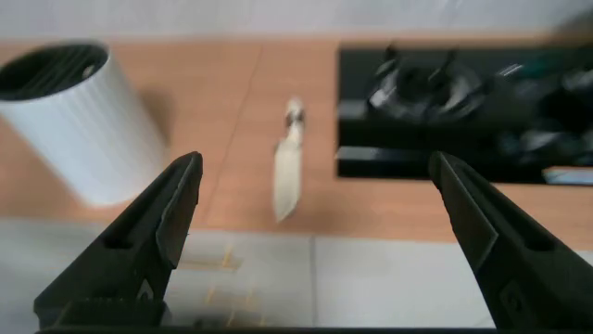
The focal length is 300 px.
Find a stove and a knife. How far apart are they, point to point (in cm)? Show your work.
Stove: at (493, 106), depth ~ 51.8 cm
Knife: at (289, 148), depth ~ 47.8 cm
Offset in the image plane ~ 36.3 cm
Depth offset = 51.8 - 47.8 = 4.0 cm
Straight-line distance = sqrt(offset in the image plane**2 + depth offset**2) = sqrt(36.3**2 + 4.0**2) = 36.5 cm
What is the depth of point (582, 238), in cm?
39.2
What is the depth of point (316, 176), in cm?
46.0
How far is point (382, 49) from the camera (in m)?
0.64
